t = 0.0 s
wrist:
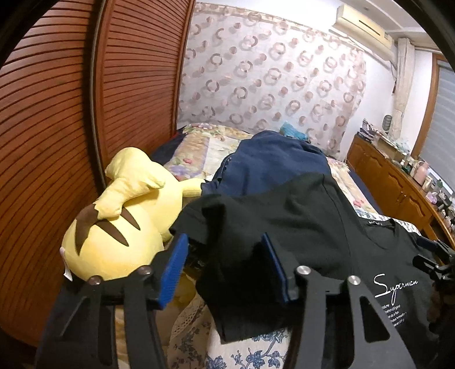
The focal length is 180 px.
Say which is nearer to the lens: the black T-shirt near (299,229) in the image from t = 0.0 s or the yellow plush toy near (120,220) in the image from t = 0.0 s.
It looks like the black T-shirt is nearer.

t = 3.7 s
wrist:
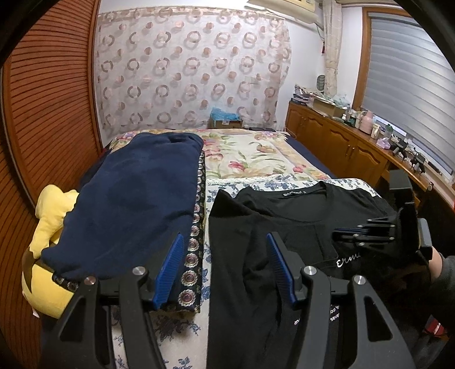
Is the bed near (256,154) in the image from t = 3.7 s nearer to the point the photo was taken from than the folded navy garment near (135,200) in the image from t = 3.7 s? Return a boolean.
false

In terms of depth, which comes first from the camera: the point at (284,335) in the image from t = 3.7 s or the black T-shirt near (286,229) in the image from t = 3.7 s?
The point at (284,335) in the image from t = 3.7 s, by the look of it.

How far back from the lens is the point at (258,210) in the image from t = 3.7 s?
The camera is 30.4 cm from the point at (258,210) in the image from t = 3.7 s.

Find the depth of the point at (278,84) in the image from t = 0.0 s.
Somewhere near 171.9 cm.

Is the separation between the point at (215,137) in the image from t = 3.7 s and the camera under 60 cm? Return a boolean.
false

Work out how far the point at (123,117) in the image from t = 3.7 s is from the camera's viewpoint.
Roughly 168.6 cm from the viewpoint.

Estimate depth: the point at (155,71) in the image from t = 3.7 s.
Approximately 151.5 cm.

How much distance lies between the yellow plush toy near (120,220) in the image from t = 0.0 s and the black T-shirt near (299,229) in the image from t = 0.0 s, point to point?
They're about 33.3 cm apart.

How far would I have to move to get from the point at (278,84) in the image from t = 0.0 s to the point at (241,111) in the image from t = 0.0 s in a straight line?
I'd say 53.4 cm.

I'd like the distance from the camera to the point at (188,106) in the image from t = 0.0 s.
It's 192.7 cm away.

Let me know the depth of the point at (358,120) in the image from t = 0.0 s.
Estimated at 177.4 cm.

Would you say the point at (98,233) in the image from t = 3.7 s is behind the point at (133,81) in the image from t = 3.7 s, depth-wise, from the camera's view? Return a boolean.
false

